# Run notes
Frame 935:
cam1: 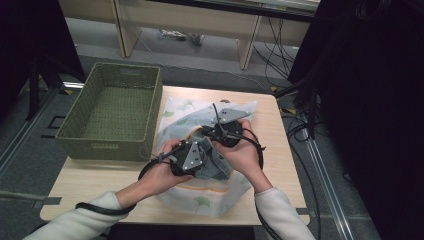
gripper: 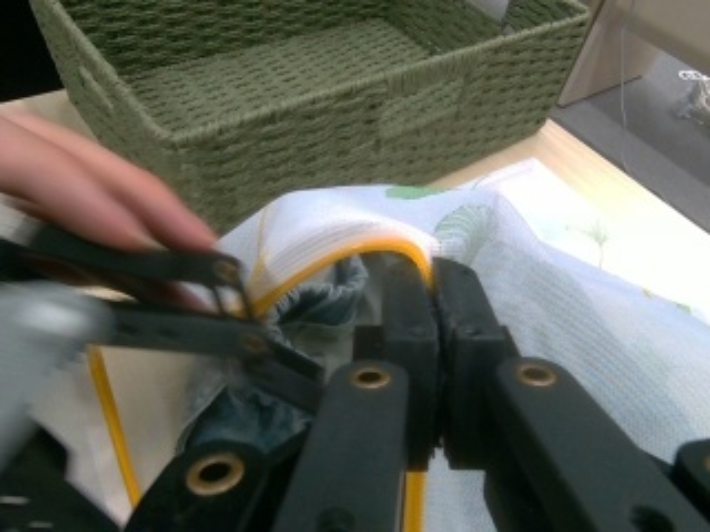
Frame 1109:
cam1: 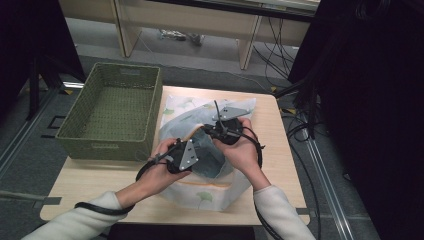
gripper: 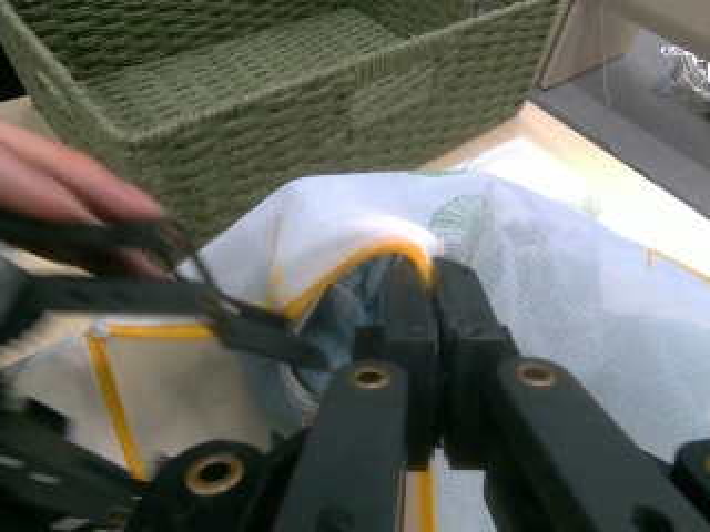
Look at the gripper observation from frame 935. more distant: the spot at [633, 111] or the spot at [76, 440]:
spot at [633, 111]
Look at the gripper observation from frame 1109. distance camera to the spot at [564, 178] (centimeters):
42.4
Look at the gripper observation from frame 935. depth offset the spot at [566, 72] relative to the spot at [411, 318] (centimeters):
35.2
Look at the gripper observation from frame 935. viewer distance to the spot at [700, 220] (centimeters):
144.9
